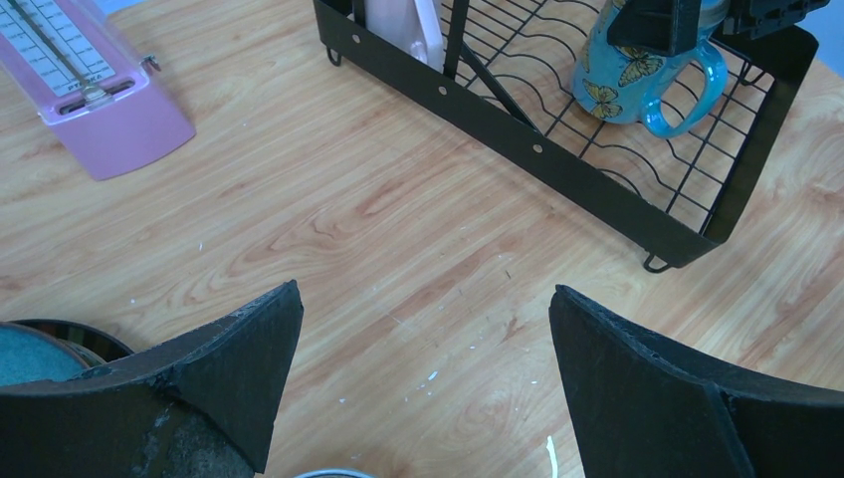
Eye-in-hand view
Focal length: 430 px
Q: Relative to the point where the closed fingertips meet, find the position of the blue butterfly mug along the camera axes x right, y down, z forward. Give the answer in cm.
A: (16.3, -15.5, 20.9)
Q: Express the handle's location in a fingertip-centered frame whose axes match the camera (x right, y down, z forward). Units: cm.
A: (21.2, -15.3, 17.0)
